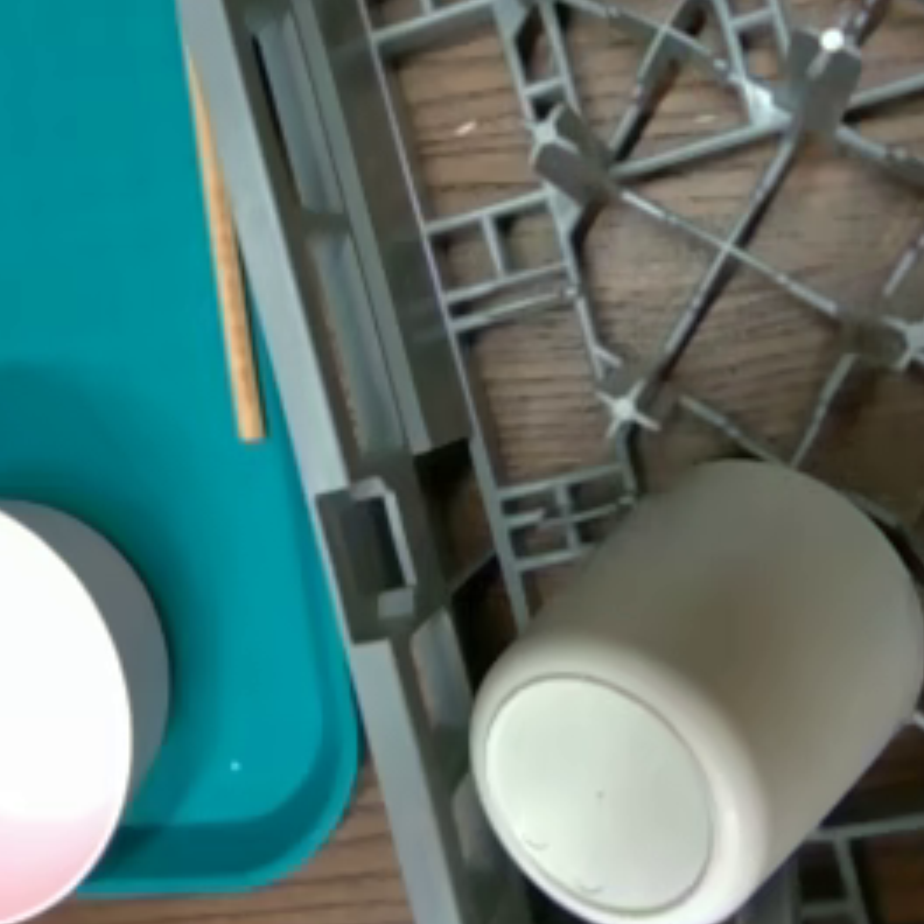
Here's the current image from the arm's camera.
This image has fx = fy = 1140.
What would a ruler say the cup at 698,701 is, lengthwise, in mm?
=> 94 millimeters
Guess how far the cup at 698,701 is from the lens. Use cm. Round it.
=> 18 centimeters
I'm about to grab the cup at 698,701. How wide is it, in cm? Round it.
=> 6 centimeters
